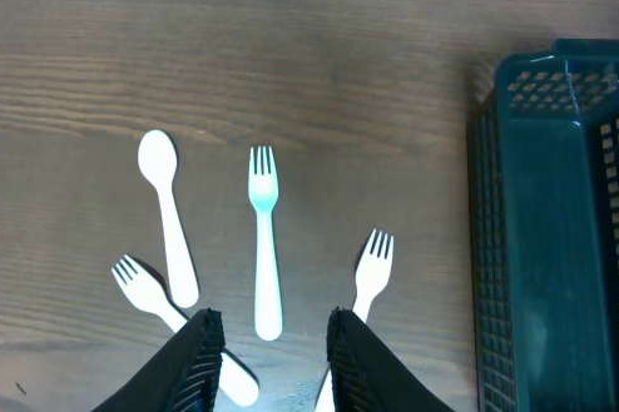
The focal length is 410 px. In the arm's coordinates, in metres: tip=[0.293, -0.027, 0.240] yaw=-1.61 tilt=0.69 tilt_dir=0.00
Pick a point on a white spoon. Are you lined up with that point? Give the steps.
White spoon: pixel (157, 148)
Where the gripper would land if it went straight down: (278, 298)
Offset right in the picture ≈ -0.109 m
Offset up in the picture ≈ 0.131 m
Picture right, in the arm's axes = (cos(yaw), sin(yaw)) = (cos(-1.61), sin(-1.61)) = (-0.039, -0.999)
Picture up, in the arm's axes = (-sin(yaw), cos(yaw)) = (0.999, -0.039)
Move = offset right × picture right + offset up × picture up = -0.109 × (-0.039, -0.999) + 0.131 × (0.999, -0.039) = (0.135, 0.104) m
New position = tip + move = (0.293, -0.027) + (0.135, 0.104) = (0.428, 0.077) m
Distance to move = √(0.135² + 0.104²) = 0.170 m
Lined up (within 0.02 m)? 0.170 ≥ 0.02, so no
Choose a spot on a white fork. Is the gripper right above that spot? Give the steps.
White fork: pixel (143, 291)
Where the gripper would land if it went straight down: (278, 298)
Offset right in the picture ≈ -0.111 m
Offset up in the picture ≈ 0.006 m
Picture right, in the arm's axes = (cos(yaw), sin(yaw)) = (cos(-1.61), sin(-1.61)) = (-0.039, -0.999)
Picture up, in the arm's axes = (-sin(yaw), cos(yaw)) = (0.999, -0.039)
Move = offset right × picture right + offset up × picture up = -0.111 × (-0.039, -0.999) + 0.006 × (0.999, -0.039) = (0.010, 0.111) m
New position = tip + move = (0.293, -0.027) + (0.010, 0.111) = (0.303, 0.084) m
Distance to move = √(0.010² + 0.111²) = 0.111 m
Lined up (within 0.02 m)? 0.111 ≥ 0.02, so no
